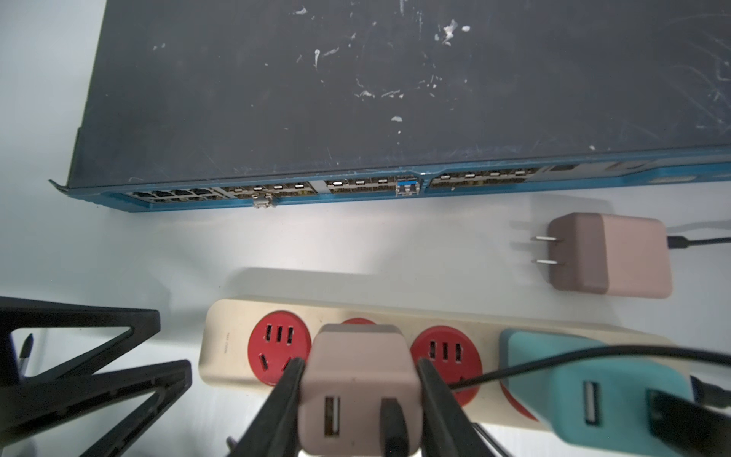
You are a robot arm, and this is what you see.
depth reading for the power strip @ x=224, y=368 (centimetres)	15
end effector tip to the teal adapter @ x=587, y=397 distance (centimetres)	8
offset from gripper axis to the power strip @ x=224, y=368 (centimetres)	8 left, 5 down
